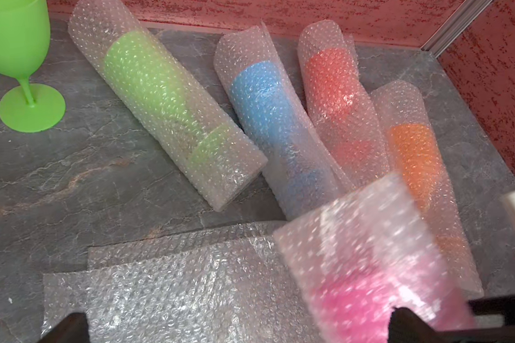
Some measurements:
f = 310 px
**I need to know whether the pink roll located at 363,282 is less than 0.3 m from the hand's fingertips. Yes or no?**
Yes

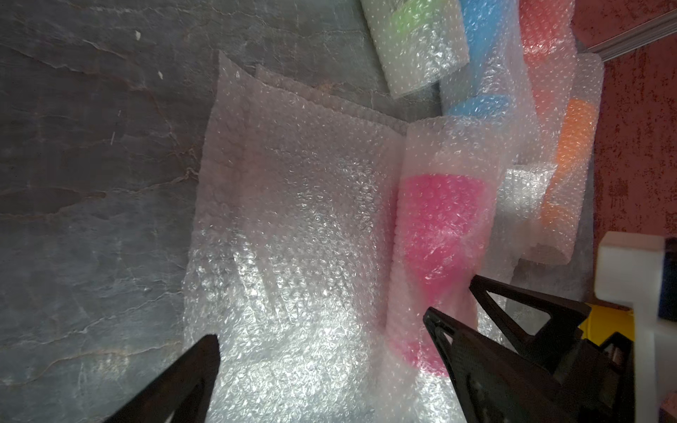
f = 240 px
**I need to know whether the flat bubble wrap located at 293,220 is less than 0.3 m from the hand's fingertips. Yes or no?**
Yes

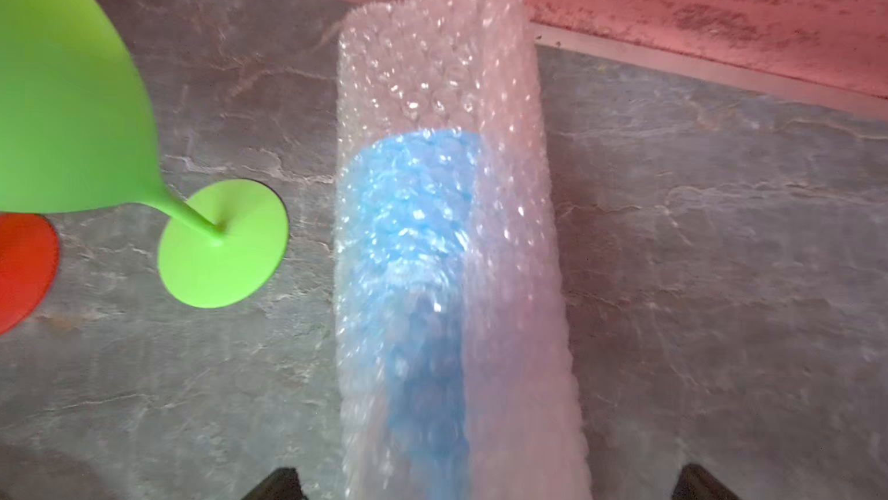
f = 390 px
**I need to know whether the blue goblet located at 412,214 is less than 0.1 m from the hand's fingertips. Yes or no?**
Yes

